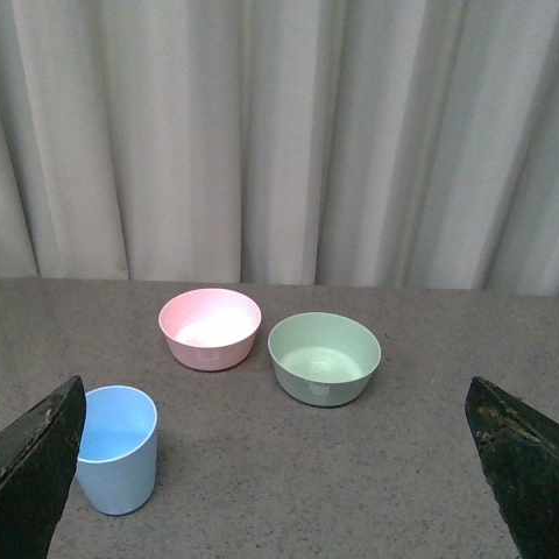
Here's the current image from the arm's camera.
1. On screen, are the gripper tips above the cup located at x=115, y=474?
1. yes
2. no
1. yes
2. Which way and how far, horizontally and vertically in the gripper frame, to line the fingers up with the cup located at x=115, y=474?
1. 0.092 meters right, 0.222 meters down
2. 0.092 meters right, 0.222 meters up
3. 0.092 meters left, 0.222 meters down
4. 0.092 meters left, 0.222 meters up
3. 0.092 meters left, 0.222 meters down
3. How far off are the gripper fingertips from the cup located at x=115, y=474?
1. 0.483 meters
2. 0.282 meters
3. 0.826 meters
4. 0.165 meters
2. 0.282 meters
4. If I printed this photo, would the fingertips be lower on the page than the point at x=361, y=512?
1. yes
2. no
2. no
